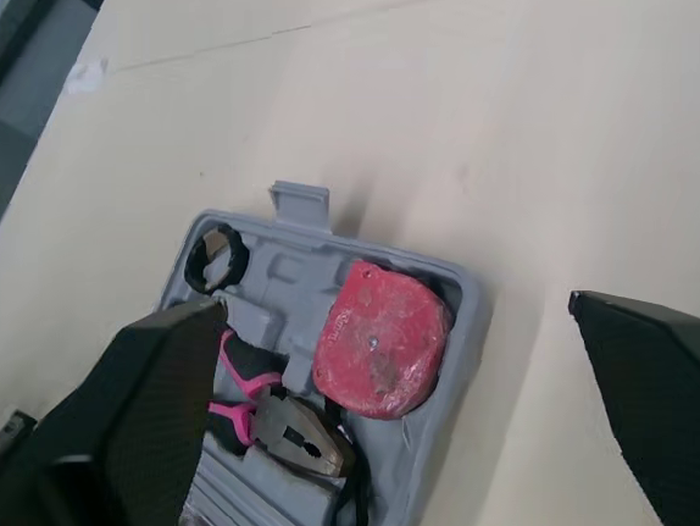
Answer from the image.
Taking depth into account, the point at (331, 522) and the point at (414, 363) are 7.3cm apart.
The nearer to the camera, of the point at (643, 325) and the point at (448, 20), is the point at (643, 325).
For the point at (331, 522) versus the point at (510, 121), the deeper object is the point at (510, 121).
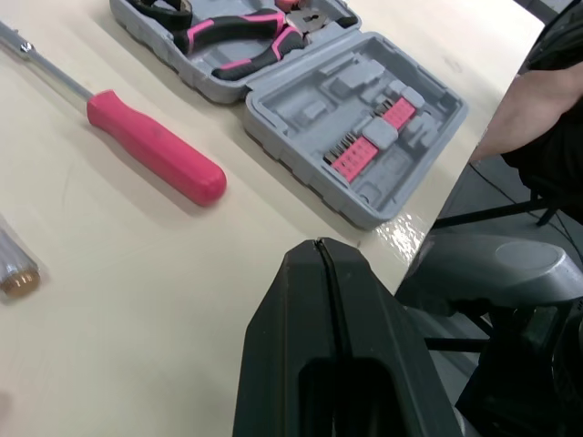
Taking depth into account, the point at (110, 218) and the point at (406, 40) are 35.8cm apart.
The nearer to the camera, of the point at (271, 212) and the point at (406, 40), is the point at (271, 212).
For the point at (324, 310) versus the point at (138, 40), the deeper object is the point at (138, 40).
